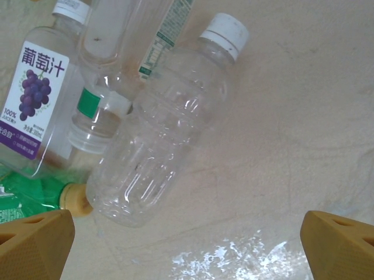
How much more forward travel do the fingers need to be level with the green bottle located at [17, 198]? 86 mm
